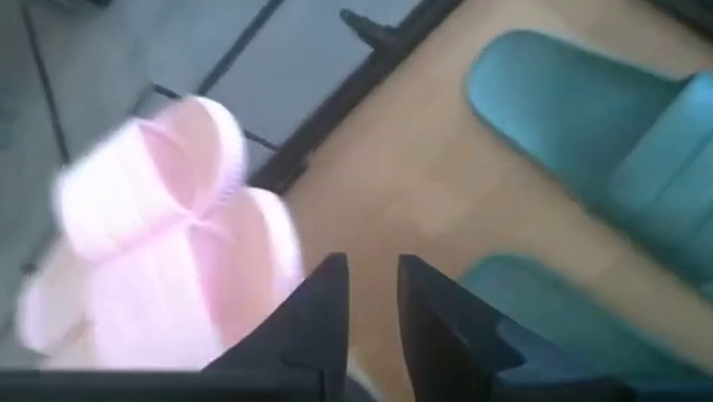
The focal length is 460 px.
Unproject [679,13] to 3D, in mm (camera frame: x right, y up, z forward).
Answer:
(217, 126, 318)

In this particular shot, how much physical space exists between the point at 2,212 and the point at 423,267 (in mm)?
3597

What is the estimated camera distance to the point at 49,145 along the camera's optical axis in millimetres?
2682

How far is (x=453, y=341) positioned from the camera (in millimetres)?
68

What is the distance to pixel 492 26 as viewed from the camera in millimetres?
395

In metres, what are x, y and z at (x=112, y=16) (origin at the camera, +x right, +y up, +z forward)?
(-1.394, 1.056, 2.542)

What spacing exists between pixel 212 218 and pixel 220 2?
204.3 cm

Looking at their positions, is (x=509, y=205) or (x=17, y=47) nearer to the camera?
(x=509, y=205)

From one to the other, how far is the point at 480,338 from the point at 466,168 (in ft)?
1.082

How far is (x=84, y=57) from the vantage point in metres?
2.641

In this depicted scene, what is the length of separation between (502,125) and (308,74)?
1.413 m

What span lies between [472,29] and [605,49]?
10.7cm

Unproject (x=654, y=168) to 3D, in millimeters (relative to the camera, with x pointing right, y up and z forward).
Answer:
(164, 18, 262)

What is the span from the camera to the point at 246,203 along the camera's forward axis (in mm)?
270

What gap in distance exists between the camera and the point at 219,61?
1.960 meters

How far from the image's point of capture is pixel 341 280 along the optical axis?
8.7 cm

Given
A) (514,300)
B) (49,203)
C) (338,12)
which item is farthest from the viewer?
(49,203)

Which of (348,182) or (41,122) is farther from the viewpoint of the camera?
(41,122)

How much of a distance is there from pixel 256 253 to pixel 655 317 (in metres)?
0.252

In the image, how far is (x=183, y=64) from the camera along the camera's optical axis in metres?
2.099

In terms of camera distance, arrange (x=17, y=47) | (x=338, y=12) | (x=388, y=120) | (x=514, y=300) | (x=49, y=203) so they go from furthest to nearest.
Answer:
(x=17, y=47)
(x=49, y=203)
(x=338, y=12)
(x=388, y=120)
(x=514, y=300)

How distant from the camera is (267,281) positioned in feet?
0.833
